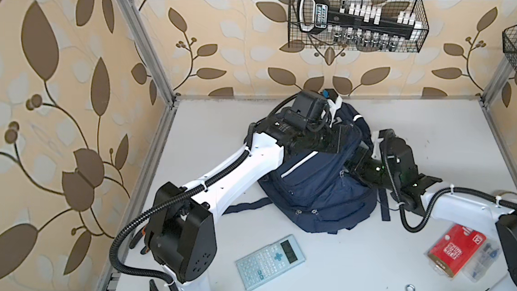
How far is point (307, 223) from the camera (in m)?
0.86
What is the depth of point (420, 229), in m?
0.61
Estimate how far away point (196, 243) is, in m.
0.45
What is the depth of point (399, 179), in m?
0.70
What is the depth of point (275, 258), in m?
0.85
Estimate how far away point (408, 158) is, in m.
0.69
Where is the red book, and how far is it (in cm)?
(457, 246), 86.6 cm
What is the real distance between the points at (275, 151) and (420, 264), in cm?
53.5
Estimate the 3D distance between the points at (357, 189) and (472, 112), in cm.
61.8
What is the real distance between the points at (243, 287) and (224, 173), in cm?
44.5
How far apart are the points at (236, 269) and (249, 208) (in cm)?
17.3
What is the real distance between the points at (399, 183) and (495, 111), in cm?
76.3
